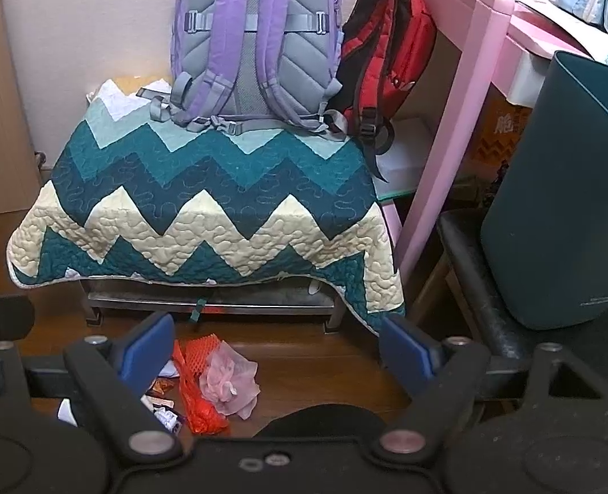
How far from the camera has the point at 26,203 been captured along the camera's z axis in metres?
1.054

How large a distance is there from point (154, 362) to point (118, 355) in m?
0.019

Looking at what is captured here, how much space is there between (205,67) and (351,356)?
0.668m

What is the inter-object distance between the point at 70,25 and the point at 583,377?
110.6 centimetres

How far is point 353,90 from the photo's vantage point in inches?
30.18

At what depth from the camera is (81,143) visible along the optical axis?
2.358 ft

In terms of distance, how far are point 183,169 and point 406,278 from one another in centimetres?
45.2

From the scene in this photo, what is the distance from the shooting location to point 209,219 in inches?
25.53

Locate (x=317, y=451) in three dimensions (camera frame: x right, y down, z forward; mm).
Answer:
(2, 30, 57)

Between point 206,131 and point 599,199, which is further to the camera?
point 206,131

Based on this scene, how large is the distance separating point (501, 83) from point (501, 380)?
51.8cm

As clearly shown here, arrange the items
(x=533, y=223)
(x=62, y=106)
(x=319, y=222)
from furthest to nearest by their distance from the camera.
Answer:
(x=62, y=106), (x=319, y=222), (x=533, y=223)

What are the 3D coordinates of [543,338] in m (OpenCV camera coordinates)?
(0.300, 0.117, 0.466)

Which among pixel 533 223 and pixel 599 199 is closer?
pixel 599 199

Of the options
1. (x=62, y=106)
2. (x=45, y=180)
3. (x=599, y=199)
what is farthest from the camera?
(x=45, y=180)

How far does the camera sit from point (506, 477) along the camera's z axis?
0.156 ft

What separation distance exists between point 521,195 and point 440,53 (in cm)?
66.2

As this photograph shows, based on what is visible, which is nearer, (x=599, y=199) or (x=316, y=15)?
(x=599, y=199)

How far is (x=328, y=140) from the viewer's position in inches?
31.93

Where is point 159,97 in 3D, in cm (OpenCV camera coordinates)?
(-31.3, -32.5, 85.2)

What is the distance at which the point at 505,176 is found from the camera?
0.499 meters

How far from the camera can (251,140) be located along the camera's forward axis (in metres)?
0.780

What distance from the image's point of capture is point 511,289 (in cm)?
47.6
